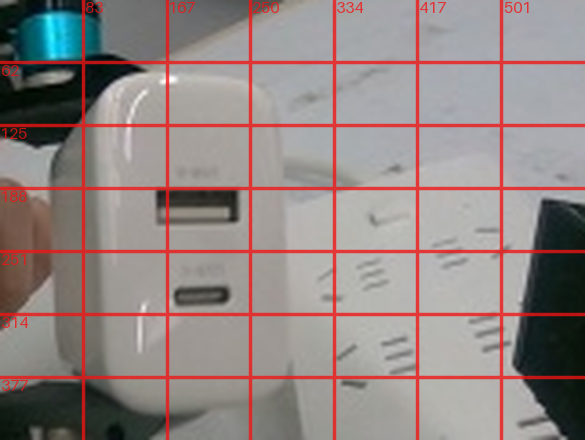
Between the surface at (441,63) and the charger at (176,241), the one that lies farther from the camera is the surface at (441,63).
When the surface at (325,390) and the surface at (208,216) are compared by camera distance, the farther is the surface at (325,390).
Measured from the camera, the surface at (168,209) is 108 millimetres away.
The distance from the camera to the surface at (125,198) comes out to 106 millimetres.
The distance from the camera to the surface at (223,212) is 111 millimetres.
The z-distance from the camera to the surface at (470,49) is 482 millimetres.
